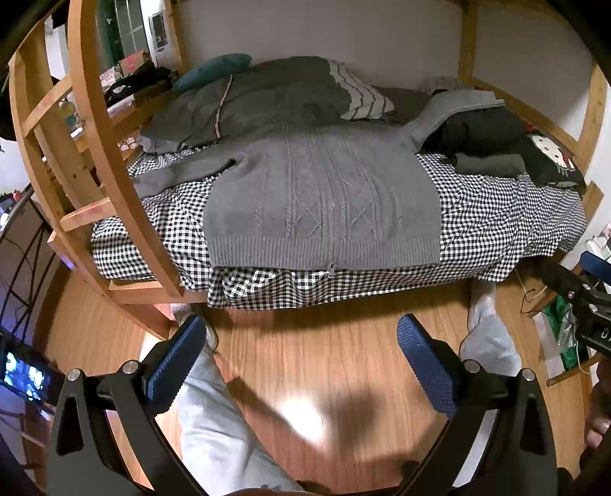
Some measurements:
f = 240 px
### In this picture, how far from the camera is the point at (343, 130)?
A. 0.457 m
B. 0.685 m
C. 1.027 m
B. 0.685 m

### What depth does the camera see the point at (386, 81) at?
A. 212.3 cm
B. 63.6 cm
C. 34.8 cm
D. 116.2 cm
D. 116.2 cm

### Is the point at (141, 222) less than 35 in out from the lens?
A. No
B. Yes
B. Yes

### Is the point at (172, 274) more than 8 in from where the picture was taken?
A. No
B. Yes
B. Yes

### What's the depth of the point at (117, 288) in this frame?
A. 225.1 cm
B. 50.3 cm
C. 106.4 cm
B. 50.3 cm

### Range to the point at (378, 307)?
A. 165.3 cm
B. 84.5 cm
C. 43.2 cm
B. 84.5 cm

